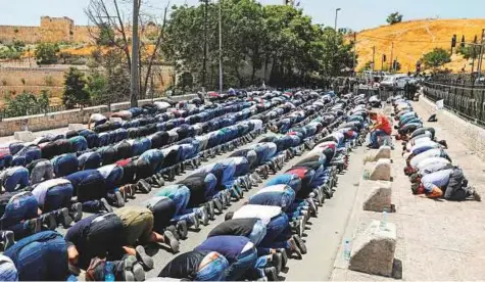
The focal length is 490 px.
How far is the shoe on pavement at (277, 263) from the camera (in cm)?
803.1
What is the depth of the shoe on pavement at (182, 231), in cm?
992.2
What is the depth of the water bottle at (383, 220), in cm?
800.8
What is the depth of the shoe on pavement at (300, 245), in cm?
910.2
